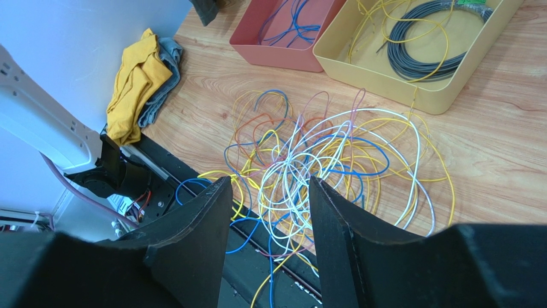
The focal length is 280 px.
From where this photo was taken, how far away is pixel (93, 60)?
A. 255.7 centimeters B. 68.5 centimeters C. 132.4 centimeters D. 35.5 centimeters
B
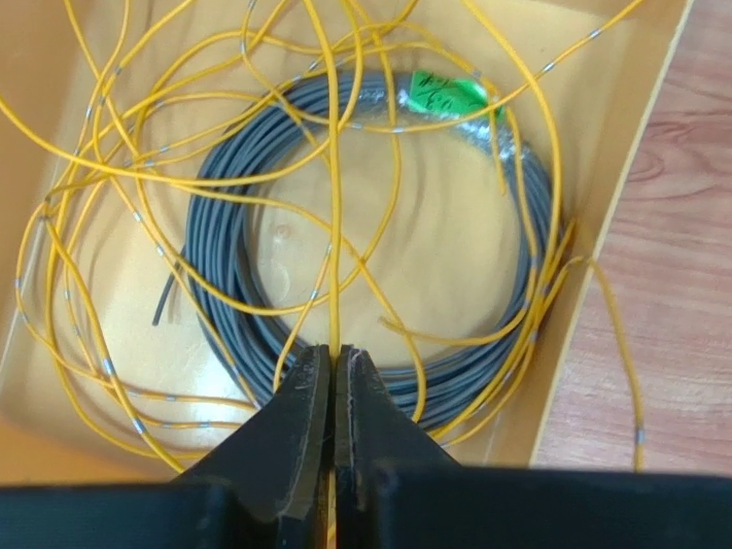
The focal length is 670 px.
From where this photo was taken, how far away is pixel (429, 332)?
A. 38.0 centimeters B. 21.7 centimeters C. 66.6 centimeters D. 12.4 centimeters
B
